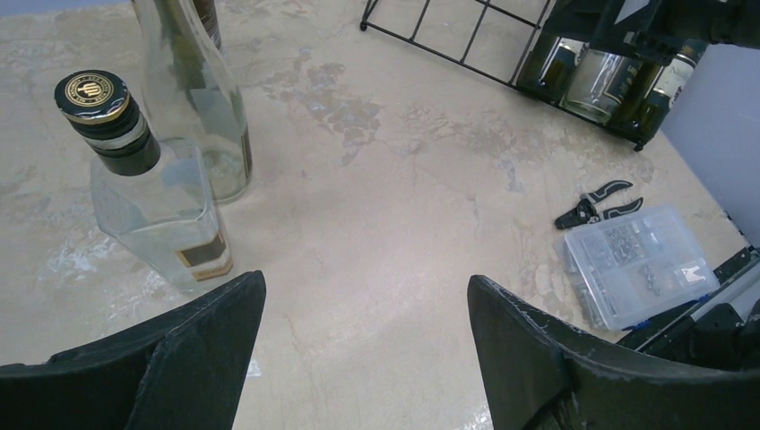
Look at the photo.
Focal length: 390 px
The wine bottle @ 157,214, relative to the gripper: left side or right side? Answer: left
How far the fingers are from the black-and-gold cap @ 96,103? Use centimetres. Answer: 14.4
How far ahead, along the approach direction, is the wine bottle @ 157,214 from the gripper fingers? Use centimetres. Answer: 7.9
